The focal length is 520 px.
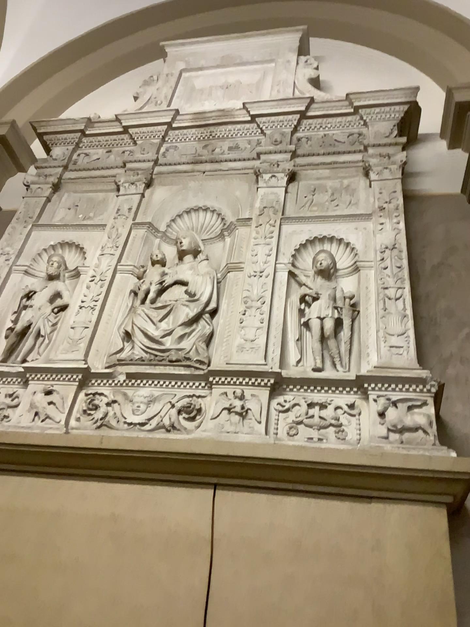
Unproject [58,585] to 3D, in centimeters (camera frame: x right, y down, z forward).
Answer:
(-55, 85, 163)

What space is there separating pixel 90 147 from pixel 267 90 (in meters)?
1.15

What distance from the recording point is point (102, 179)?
120 inches

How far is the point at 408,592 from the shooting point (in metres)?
1.46

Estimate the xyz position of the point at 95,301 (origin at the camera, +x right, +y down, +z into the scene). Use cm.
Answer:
(-65, -5, 243)

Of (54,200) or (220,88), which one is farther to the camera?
(220,88)

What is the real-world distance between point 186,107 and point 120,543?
2.50 metres

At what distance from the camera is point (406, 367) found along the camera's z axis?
190 centimetres

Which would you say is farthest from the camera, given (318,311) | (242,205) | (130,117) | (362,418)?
(130,117)

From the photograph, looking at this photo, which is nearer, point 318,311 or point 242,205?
point 318,311

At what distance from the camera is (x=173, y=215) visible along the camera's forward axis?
2775mm

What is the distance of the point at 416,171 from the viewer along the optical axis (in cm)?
290

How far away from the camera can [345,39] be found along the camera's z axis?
373 centimetres

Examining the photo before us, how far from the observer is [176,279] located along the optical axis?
95.8 inches

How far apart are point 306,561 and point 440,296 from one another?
4.35 feet

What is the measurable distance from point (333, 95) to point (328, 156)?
0.55 meters

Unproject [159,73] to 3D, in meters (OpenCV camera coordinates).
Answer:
(-0.53, -1.64, 3.59)

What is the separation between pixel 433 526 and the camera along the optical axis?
1.55 meters

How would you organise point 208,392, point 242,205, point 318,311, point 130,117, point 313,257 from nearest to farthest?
point 208,392
point 318,311
point 313,257
point 242,205
point 130,117

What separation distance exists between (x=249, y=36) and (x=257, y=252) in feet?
6.55

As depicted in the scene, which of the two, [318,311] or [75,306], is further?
[75,306]

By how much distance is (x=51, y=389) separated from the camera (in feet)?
6.91

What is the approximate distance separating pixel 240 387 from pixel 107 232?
1.24m
